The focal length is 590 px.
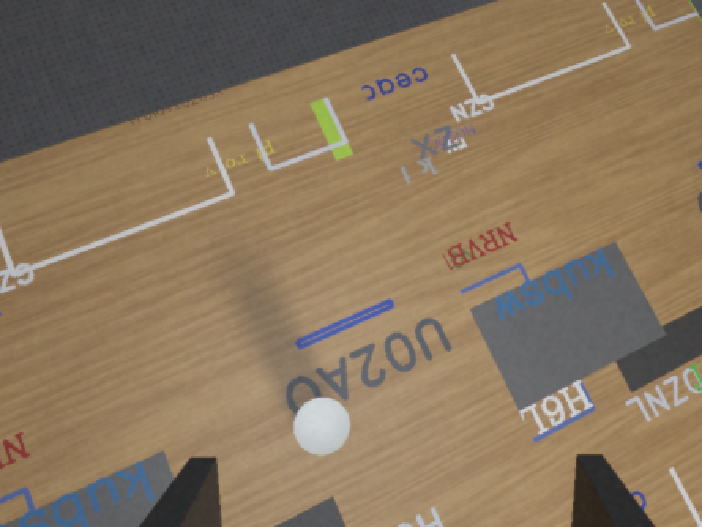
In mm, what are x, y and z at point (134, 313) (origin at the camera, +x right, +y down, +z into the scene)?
(-149, 34, 431)

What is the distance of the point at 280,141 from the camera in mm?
468

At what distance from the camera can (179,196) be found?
453mm

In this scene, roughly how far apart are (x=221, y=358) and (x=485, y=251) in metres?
0.21

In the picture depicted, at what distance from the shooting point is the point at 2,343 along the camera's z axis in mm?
422

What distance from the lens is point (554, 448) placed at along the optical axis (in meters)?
0.42

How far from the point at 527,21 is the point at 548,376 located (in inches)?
12.11

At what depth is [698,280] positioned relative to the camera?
0.46 metres

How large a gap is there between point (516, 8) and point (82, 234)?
40.0cm

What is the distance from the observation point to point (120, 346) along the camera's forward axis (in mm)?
425

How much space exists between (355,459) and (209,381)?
11.5 centimetres

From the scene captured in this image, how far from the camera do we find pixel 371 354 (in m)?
0.43

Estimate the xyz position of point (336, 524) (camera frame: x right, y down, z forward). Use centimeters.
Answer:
(-0.9, 17.5, 40.3)

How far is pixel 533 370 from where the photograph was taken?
0.43 m
